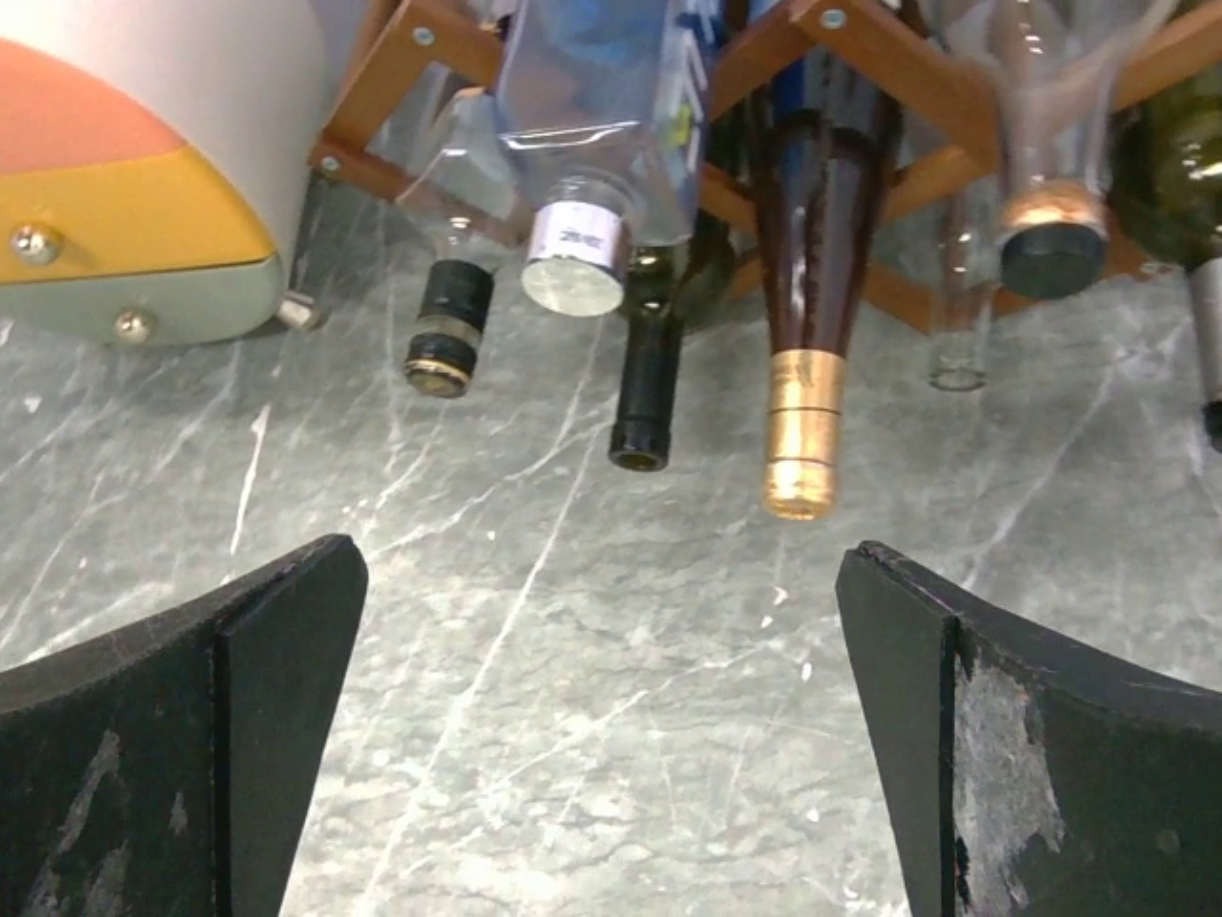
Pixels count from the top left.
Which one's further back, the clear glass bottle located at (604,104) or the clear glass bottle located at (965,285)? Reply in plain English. The clear glass bottle located at (965,285) is more distant.
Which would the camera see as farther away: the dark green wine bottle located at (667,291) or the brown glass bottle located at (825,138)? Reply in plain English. The dark green wine bottle, it's more distant.
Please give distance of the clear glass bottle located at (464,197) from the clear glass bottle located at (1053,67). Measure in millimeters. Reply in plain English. That's roughly 229 millimeters.
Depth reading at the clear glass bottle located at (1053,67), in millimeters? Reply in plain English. 259 millimeters or so.
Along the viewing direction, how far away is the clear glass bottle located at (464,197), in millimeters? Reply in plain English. Maybe 359 millimeters.
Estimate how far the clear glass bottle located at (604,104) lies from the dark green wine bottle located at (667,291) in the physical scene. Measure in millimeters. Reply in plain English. I get 156 millimeters.
